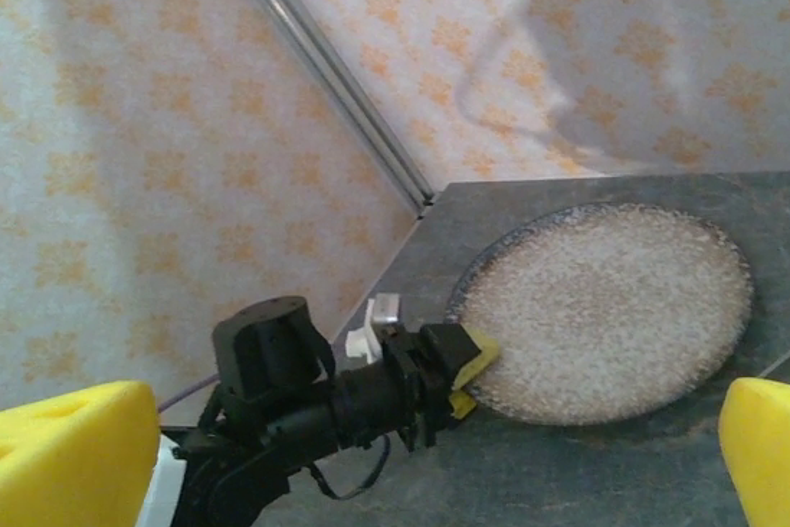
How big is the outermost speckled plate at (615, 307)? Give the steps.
Physical span ≈ 21.9 cm
Opposite edges: (501, 345), (746, 264)
Span in the image = √((746 − 501)² + (345 − 264)²) = 258 px
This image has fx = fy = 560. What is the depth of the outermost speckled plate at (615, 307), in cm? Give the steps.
Depth = focal length × physical span / span in the image = 560 × 21.9 / 258 = 47.5 cm
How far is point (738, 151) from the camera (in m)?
0.551
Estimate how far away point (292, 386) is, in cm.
39.2
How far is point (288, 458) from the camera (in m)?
0.384
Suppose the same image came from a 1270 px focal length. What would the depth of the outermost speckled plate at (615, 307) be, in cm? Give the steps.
Depth = focal length × physical span / span in the image = 1270 × 21.9 / 258 = 107.8 cm
